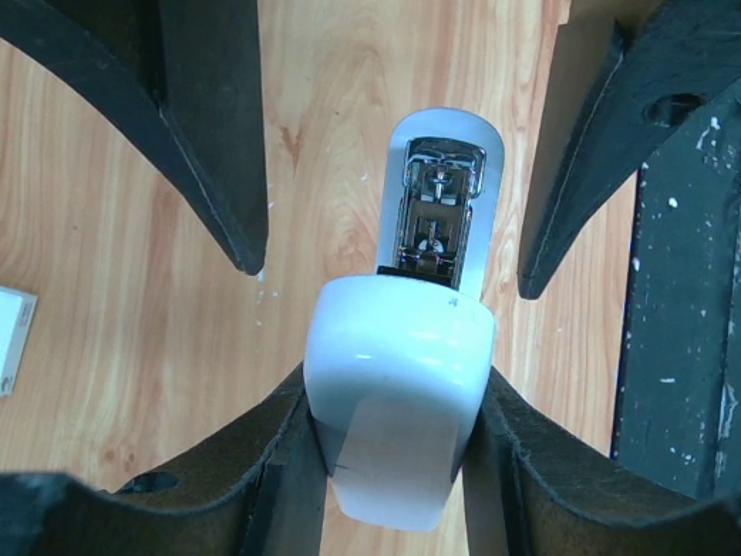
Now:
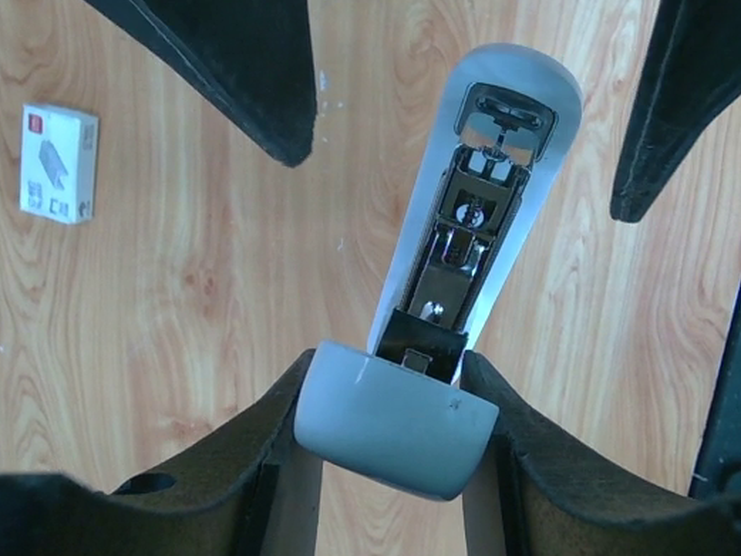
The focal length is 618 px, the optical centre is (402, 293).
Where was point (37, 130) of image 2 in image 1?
out of view
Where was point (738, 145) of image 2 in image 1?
[597, 332]
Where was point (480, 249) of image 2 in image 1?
moved
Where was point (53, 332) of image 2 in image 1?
out of view
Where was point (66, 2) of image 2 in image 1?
[23, 194]
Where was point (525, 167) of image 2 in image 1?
moved
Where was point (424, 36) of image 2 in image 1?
[350, 242]
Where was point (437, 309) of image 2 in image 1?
moved
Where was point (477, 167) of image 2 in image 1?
moved
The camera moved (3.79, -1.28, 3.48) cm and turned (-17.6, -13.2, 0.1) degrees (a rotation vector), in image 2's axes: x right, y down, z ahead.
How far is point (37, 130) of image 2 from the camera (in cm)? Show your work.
Match in image 1: out of view, so can't triangulate
Depth by eye ≈ 29.6 cm
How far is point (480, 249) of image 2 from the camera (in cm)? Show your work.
Match in image 1: it moved, so can't triangulate
Depth by eye ≈ 12.6 cm
